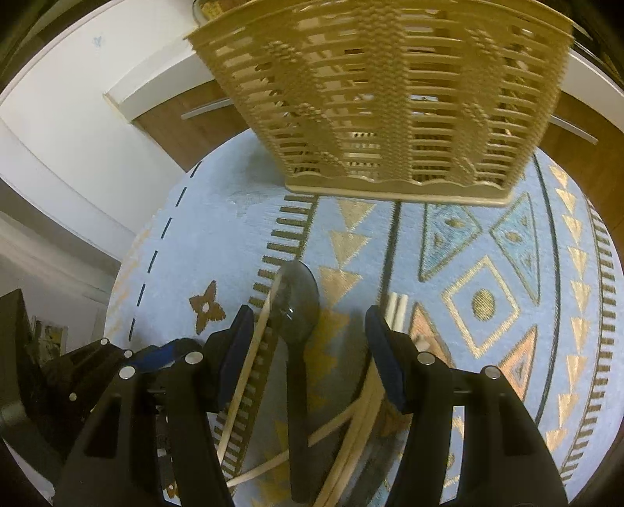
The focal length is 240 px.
Prompt: Range to the dark handle near (x=297, y=409)? Roughly is fine.
Response: 125 mm

Prompt: How far does the camera sit from the point at (x=449, y=249)? Roughly is fine.
Response: 137 mm

Prompt: is the camera less than 90 mm away from the point at (x=204, y=321)
Response: No

Prompt: I want the one farther from the camera, the point at (x=262, y=257) or the point at (x=346, y=115).
Response: The point at (x=262, y=257)

Prompt: Say the depth of the point at (x=253, y=356). Roughly is fine.
Response: 150 mm

Prompt: Is the point at (x=375, y=172) less than 80 mm away from where the picture was taken?
Response: No

Prompt: From this vantage point, how far off is the point at (x=395, y=449)? Roughly is fine.
Response: 100 mm

